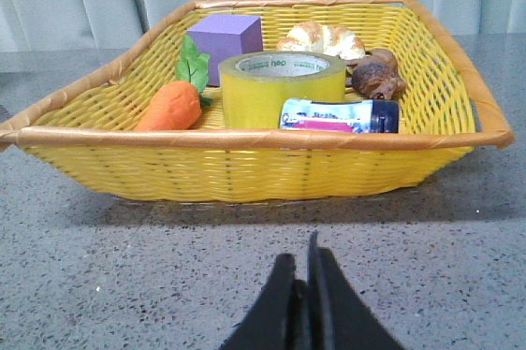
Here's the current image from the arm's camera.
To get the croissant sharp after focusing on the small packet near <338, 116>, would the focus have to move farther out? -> yes
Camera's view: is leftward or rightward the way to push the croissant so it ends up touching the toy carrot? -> leftward
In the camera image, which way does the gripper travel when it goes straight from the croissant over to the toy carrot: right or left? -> left
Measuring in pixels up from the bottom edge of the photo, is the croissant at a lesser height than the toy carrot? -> no
